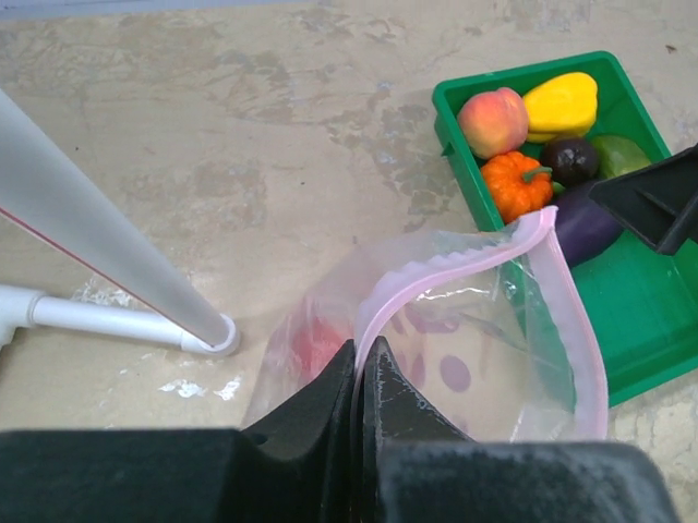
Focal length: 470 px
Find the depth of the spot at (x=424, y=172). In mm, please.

Maybe 535mm.

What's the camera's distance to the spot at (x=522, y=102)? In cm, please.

Maybe 50.0cm.

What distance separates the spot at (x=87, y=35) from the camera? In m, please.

About 0.555m.

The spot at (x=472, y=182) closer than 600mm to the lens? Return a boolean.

true

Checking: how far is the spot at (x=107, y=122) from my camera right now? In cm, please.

Its depth is about 52.2cm.

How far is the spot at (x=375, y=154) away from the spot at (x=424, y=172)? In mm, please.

Close to 60mm.

